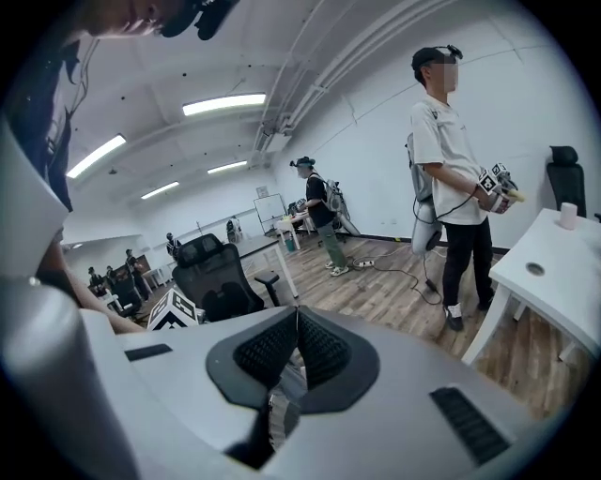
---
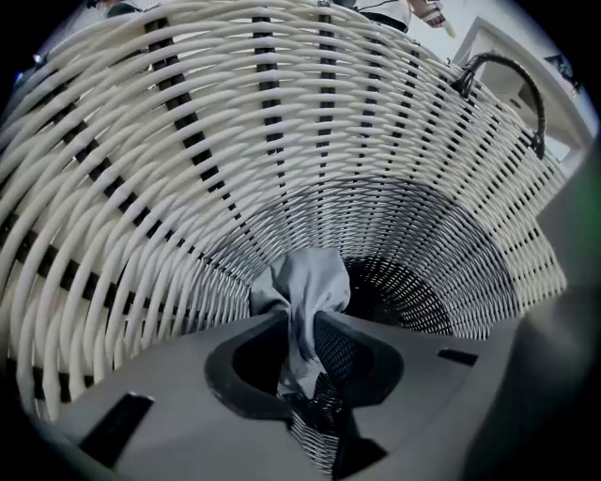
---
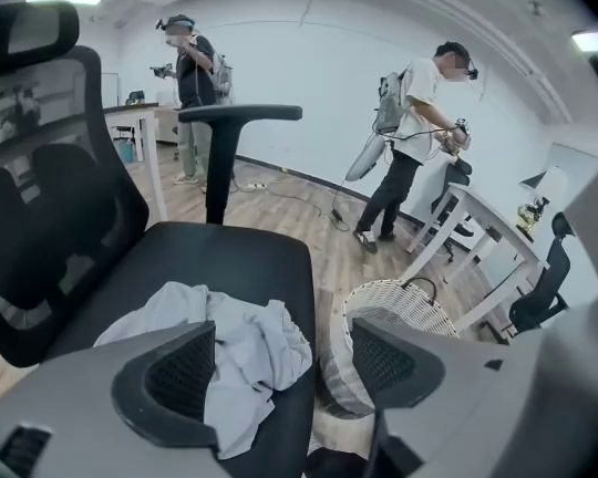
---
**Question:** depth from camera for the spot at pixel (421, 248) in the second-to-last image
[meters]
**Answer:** approx. 0.18 m

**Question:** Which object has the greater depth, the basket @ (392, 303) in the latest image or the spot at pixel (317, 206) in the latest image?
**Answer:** the spot at pixel (317, 206) in the latest image

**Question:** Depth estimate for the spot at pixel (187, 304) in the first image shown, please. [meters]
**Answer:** approx. 0.21 m

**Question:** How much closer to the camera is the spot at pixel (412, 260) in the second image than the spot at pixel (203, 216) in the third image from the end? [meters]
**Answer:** 4.30 m

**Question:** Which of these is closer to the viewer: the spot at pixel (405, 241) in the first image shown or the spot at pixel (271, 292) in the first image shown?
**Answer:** the spot at pixel (271, 292) in the first image shown

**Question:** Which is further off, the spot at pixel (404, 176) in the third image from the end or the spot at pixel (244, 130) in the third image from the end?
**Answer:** the spot at pixel (244, 130) in the third image from the end

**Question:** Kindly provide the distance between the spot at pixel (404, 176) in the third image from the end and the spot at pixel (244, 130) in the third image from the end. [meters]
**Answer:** approx. 3.87 m

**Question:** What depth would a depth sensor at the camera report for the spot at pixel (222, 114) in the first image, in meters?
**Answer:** approx. 2.24 m

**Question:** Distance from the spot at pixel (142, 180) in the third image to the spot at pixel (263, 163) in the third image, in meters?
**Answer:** approx. 1.68 m

